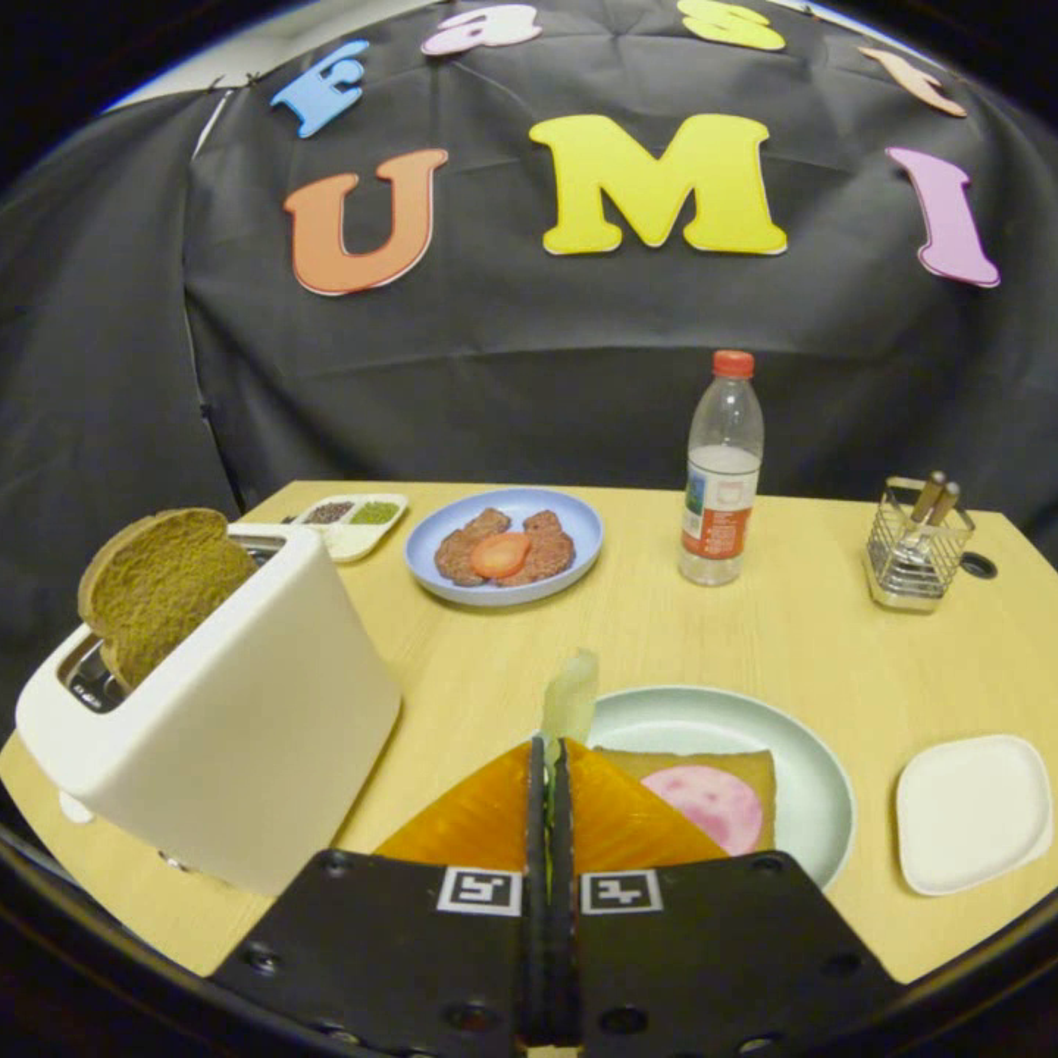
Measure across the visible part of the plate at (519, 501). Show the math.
Actual size ~ 20.9 cm
Edge pixels: (406, 547), (600, 547)
Size in the image = 600 - 406 = 194 px
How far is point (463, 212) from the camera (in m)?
0.552
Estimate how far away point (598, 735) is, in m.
0.278
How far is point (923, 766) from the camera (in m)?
0.208
